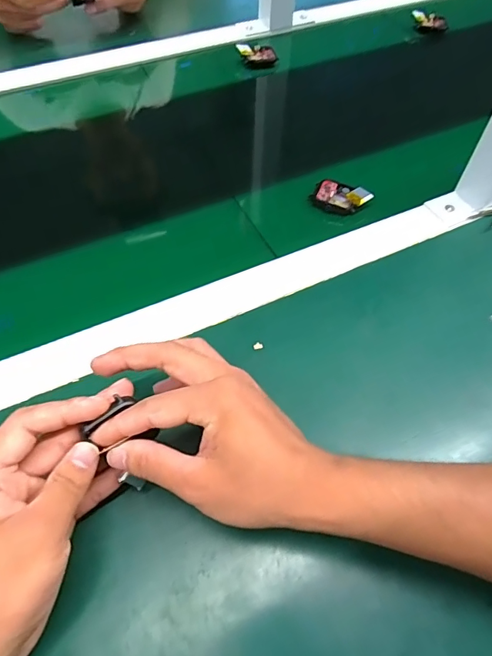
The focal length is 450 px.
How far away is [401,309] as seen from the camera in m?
0.396

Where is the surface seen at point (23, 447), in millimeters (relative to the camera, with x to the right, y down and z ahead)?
(-118, 63, 238)

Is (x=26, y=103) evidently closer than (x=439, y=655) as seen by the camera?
No

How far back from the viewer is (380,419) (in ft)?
1.115

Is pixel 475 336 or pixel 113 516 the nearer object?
pixel 113 516

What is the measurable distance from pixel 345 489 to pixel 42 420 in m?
0.167

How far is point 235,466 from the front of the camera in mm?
236

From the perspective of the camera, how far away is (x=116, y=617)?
0.261m

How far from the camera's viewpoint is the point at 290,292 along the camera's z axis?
1.281 ft

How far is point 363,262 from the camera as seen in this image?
1.371 ft

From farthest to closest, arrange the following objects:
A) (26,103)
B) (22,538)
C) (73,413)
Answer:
(26,103)
(73,413)
(22,538)

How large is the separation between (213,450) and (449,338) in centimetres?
24.2

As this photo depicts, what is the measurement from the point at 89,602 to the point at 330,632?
141 millimetres

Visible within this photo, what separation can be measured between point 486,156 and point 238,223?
0.676m

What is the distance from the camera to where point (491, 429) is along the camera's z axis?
332 mm

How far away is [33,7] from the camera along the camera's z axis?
22.99 inches

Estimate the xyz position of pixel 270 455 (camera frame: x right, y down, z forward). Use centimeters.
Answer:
(1.3, 6.8, 24.1)

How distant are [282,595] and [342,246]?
0.289 metres

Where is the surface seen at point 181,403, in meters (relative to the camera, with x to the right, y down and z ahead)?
(-0.035, 0.041, 0.243)

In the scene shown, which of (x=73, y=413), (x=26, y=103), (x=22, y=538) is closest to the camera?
(x=22, y=538)

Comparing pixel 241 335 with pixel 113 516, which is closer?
pixel 113 516

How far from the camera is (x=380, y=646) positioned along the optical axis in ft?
0.854

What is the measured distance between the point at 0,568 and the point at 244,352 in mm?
211
